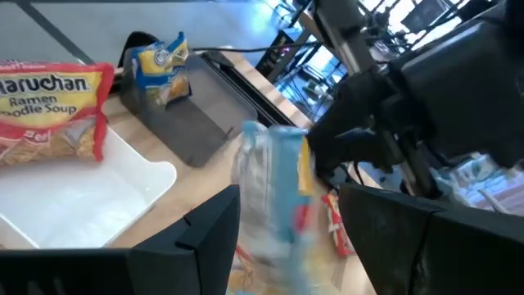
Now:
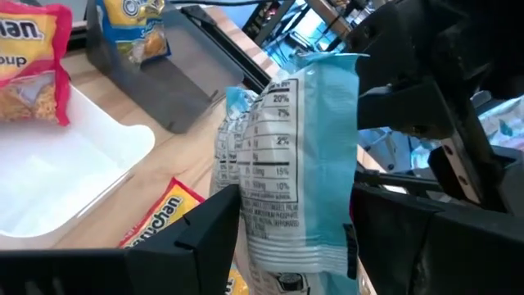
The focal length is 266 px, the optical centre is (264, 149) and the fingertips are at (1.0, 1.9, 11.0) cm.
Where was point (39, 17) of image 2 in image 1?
[89, 74]
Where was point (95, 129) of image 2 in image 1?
[124, 164]
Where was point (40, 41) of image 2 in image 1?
[88, 92]
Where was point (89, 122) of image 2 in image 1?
[120, 158]
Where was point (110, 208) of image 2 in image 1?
[133, 237]
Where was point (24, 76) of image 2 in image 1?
[73, 121]
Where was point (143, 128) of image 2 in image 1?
[167, 164]
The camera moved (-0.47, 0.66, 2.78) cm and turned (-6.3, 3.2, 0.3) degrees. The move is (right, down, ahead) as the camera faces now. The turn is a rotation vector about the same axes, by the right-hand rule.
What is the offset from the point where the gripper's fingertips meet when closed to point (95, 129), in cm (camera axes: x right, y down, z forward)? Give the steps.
Same point in image 1: (124, 164)
Lens distortion: small
With the camera's turn undone = (124, 164) rotated by (6.3, -3.2, -0.3) degrees = (104, 136)
Disparity in x = 104 - 95 = 9 px, too small to triangulate
Estimated depth ≈ 28.6 cm
Right of the camera ≈ -18.4 cm
Down from the camera ≈ -2.2 cm
Offset = (right, down, depth) - fingertips = (-18.4, -2.2, 28.6) - (1.0, 1.9, 11.0) = (-19.4, -4.1, 17.6) cm
Would the fingertips close on that exact spot? no
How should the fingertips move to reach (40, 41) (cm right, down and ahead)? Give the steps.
Same point in image 1: (88, 92)
Lens distortion: small
With the camera's turn undone = (88, 92) rotated by (6.3, -3.2, -0.3) degrees = (59, 59)
Disparity in x = 59 - 40 = 19 px
Pixels from centre = 59 - 264 = -205 px
Depth = (focal length · move right - pixels from centre · move ahead) / disparity = (266 · (-0.47) - (-205) · 2.78) / 19 = (-125.02 - (-569.9)) / 19 = 444.88 / 19 = 23.4 cm
Right of the camera ≈ -20.0 cm
Down from the camera ≈ -9.7 cm
Offset = (right, down, depth) - fingertips = (-20.0, -9.7, 23.4) - (1.0, 1.9, 11.0) = (-21.0, -11.6, 12.4) cm
Would the fingertips close on that exact spot? no
